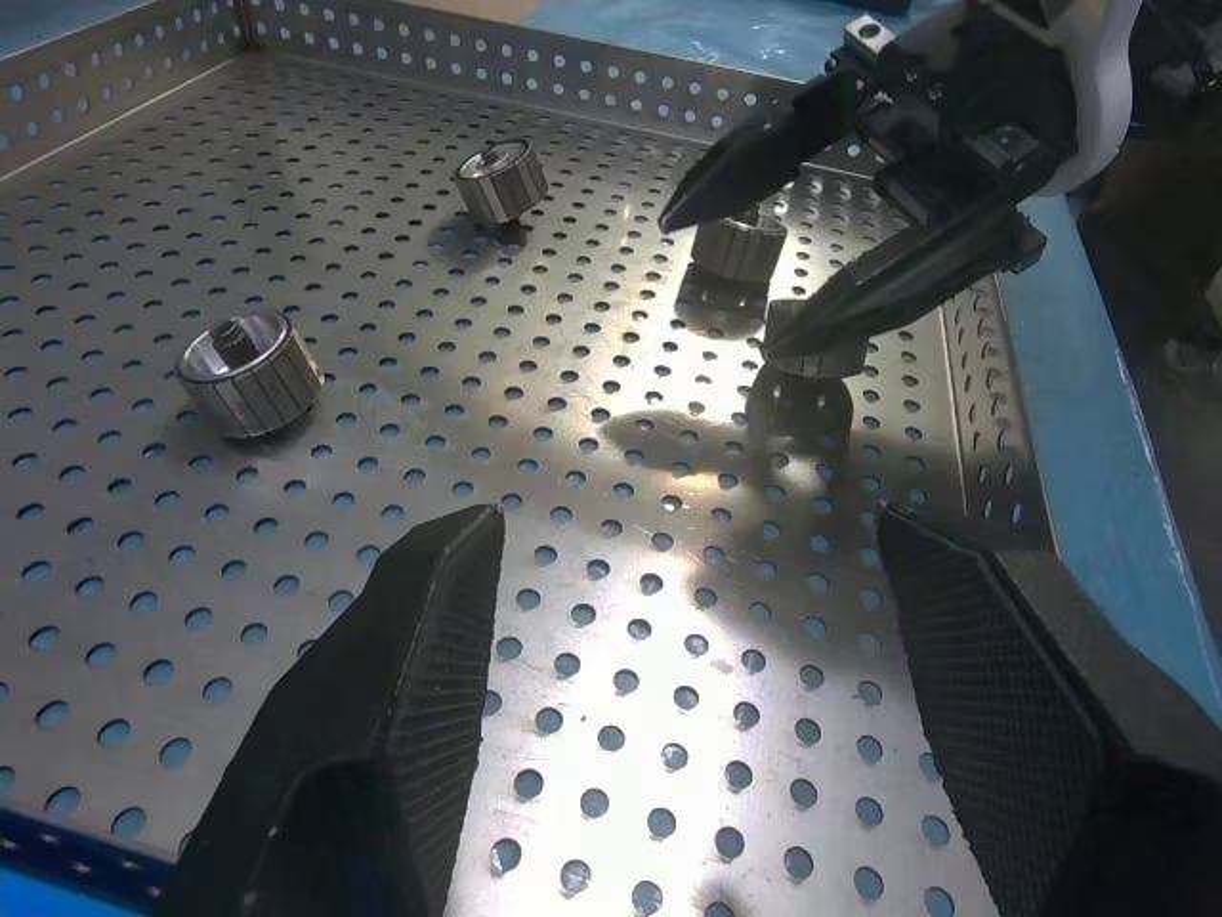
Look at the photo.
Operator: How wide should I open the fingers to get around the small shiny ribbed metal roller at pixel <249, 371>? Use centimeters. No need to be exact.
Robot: 3 centimeters.
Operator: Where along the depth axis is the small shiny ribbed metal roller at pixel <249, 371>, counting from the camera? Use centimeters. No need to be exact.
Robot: 20 centimeters.
